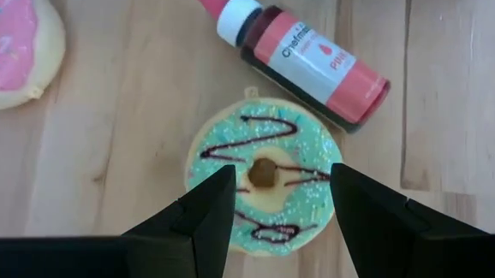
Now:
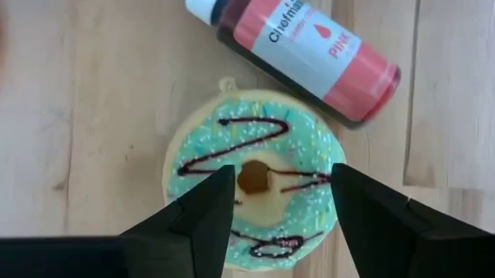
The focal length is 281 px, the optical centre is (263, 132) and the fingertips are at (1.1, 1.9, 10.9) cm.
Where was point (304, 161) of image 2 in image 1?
[307, 158]
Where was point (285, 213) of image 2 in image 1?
[286, 203]
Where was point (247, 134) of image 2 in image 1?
[262, 131]
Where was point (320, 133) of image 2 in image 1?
[323, 137]
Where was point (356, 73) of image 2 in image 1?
[352, 82]
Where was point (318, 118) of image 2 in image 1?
[322, 125]
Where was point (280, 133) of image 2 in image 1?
[289, 133]
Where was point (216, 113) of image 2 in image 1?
[239, 110]
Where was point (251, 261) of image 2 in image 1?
[251, 242]
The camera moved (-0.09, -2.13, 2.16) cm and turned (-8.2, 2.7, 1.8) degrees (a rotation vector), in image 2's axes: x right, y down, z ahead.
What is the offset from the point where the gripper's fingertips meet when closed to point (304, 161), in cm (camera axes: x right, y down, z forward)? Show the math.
Same point in image 1: (307, 158)
Lens distortion: small
Corrected for the turn = (307, 158) rotated by (8.2, -2.7, -1.8) degrees = (294, 116)
Parallax in y = 116 - 161 = -45 px
Pixels from centre = 116 - 132 = -16 px
Depth = (focal length × move down - pixels from centre × move ahead) / parallax = (281 × (-2.13) - (-16) × 2.16) / (-45) = (-598.53 - (-34.56)) / (-45) = -563.97 / (-45) = 12.5 cm
Right of the camera = (x - centre x) × depth / focal length = (304 - 263) × 12.5 / 281 = 1.8 cm
Down from the camera = (y - centre y) × depth / focal length = (161 - 132) × 12.5 / 281 = 1.3 cm
Offset = (right, down, depth) - fingertips = (1.8, 1.3, 12.5) - (1.1, 1.9, 10.9) = (0.7, -0.6, 1.6) cm
Between the fingers? no
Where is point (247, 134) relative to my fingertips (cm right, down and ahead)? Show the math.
Same point in image 1: (262, 131)
Lens distortion: small
Corrected for the turn = (262, 131) rotated by (8.2, -2.7, -1.8) degrees = (248, 91)
Parallax in y = 91 - 134 = -43 px
Pixels from centre = 91 - 132 = -41 px
Depth = (focal length × move down - pixels from centre × move ahead) / parallax = (281 × (-2.13) - (-41) × 2.16) / (-43) = (-598.53 - (-88.56)) / (-43) = -509.97 / (-43) = 11.9 cm
Right of the camera = (x - centre x) × depth / focal length = (247 - 263) × 11.9 / 281 = -0.7 cm
Down from the camera = (y - centre y) × depth / focal length = (134 - 132) × 11.9 / 281 = 0.1 cm
Offset = (right, down, depth) - fingertips = (-0.7, 0.1, 11.9) - (1.1, 1.9, 10.9) = (-1.8, -1.8, 1.0) cm
Between the fingers? no
